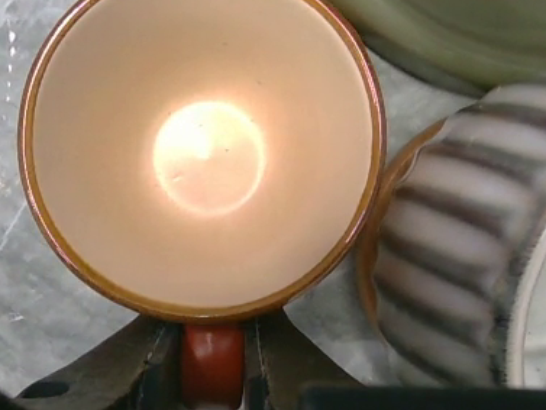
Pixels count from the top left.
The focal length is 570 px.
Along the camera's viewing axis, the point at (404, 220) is 12.6 cm out.
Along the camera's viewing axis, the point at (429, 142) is 13.6 cm out.
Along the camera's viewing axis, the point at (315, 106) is 11.1 cm out.
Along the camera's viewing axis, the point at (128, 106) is 10.8 cm out.
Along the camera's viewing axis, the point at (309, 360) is 8.8 cm out.
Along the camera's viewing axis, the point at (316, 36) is 10.6 cm out.
